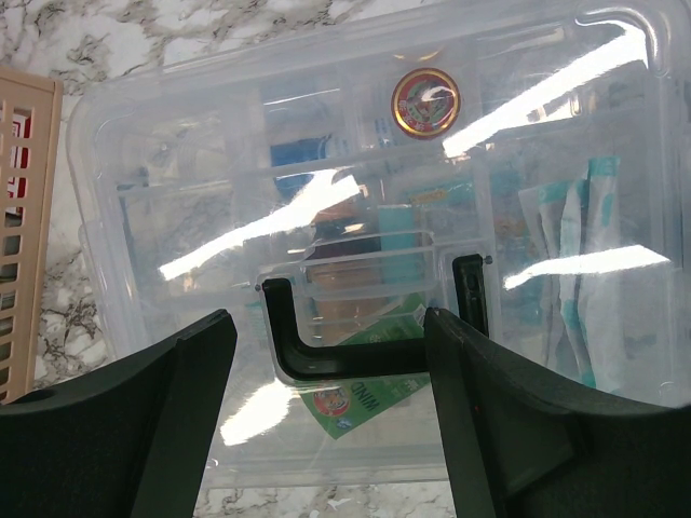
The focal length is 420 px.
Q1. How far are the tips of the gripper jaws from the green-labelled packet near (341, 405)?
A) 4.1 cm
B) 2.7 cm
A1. A

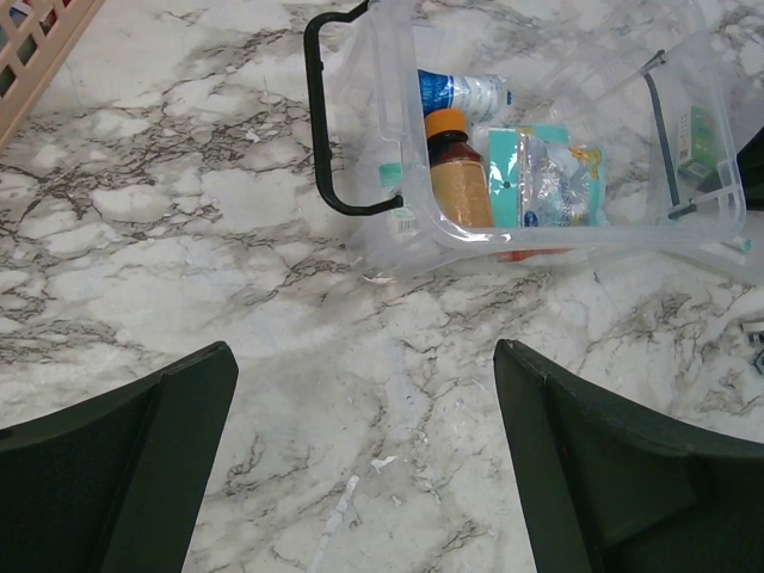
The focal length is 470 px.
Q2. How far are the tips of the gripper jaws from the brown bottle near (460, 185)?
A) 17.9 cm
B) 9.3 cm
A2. A

